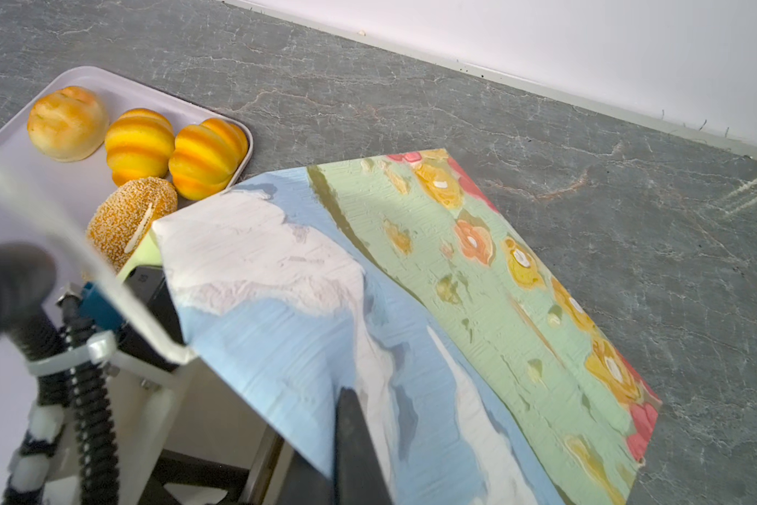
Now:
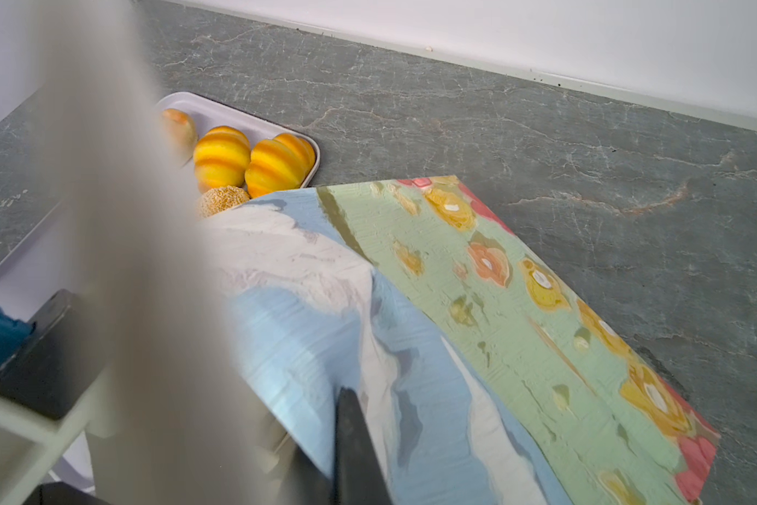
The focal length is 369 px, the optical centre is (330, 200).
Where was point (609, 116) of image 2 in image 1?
[525, 108]
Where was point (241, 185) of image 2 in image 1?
[164, 175]
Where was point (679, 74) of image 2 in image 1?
[581, 71]
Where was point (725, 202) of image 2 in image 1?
[616, 187]
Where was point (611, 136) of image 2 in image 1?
[527, 127]
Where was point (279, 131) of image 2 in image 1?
[206, 115]
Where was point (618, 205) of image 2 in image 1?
[533, 191]
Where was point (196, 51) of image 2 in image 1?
[104, 19]
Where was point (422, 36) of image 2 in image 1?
[355, 19]
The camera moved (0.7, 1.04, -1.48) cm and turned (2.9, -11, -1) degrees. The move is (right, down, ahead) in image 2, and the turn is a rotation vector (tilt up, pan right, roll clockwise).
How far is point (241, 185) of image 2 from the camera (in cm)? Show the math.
In image 1: (164, 175)
Lens distortion: small
With the camera's turn undone = (164, 175) rotated by (-2.9, 11, 1) degrees = (244, 193)
Parallax in y = 193 - 185 = 8 px, too small to triangulate
Depth by eye ≈ 43.4 cm
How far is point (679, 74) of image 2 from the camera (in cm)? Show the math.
In image 1: (581, 71)
Lens distortion: small, but non-square pixels can throw off triangulation
Depth by eye ≈ 42.9 cm
